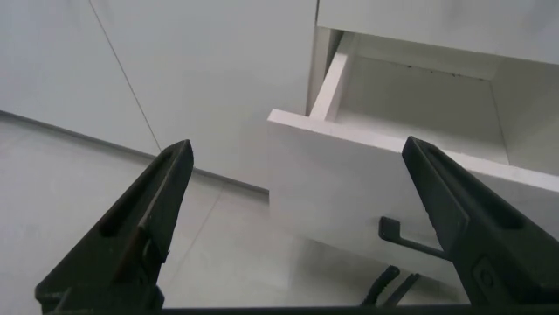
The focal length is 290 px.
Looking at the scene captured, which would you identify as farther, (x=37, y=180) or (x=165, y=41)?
(x=37, y=180)

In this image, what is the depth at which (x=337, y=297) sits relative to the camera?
23.86 inches

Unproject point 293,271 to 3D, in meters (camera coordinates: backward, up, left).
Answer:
(-0.637, -0.249, -0.034)

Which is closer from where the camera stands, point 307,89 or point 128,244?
point 128,244

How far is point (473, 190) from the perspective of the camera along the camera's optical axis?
94 millimetres

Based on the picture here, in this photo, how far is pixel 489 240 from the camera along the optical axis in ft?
0.257

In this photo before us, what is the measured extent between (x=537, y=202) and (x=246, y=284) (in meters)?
0.531

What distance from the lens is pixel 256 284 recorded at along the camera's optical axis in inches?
24.28

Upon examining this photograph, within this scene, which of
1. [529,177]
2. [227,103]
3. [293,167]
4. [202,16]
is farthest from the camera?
[227,103]

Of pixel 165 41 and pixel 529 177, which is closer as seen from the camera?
pixel 529 177

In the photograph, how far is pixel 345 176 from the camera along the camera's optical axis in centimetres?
27.9

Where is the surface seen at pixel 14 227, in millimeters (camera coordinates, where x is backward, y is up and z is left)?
(-694, -167, 637)

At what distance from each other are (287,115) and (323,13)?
15.9cm

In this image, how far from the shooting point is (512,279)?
0.071 metres

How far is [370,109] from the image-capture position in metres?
0.511

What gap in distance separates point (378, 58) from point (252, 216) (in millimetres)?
462

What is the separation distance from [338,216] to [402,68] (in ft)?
1.322

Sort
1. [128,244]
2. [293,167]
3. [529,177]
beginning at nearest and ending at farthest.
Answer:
[128,244]
[529,177]
[293,167]

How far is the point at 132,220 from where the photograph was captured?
0.277ft

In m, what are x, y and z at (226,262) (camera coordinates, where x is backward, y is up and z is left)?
(-0.645, -0.233, 0.115)

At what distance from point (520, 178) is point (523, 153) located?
26.1cm

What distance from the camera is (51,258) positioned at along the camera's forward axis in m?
0.651
